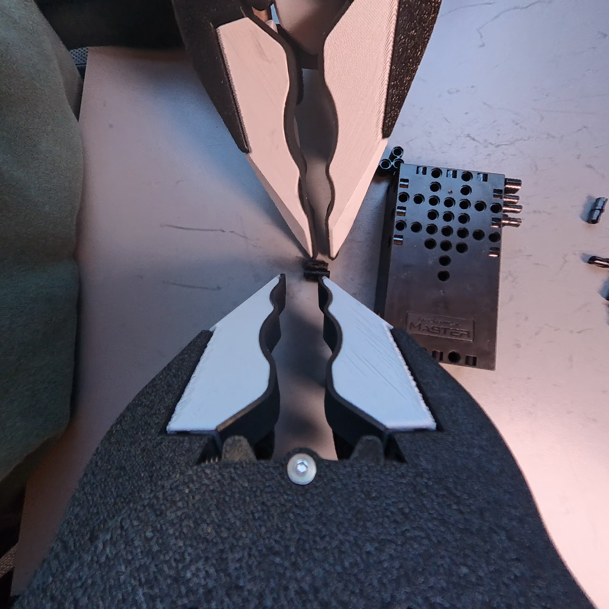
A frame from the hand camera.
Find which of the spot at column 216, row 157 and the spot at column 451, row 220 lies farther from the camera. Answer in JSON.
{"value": "spot at column 216, row 157"}
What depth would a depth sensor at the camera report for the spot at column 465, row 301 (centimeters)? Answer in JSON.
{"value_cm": 12.9}
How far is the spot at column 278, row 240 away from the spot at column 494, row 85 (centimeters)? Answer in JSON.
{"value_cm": 17.6}
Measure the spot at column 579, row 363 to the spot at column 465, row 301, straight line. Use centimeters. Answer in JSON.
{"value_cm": 8.6}
